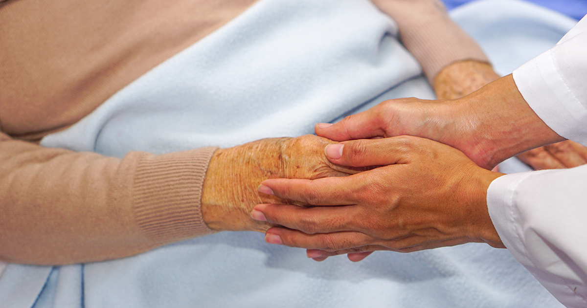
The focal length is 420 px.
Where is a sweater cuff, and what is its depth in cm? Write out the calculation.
Location: (171, 194)
Edge pixels: (161, 242), (181, 152)
Size in pixels = sqrt((181 - 161)^2 + (242 - 152)^2) = 92 px
Actual size: about 7.2 cm
Distance = focal length * actual size / size in pixels = 420 * 7.2 / 92 = 32.9 cm
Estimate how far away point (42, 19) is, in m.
0.360
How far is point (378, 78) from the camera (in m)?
0.378
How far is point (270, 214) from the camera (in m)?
0.309
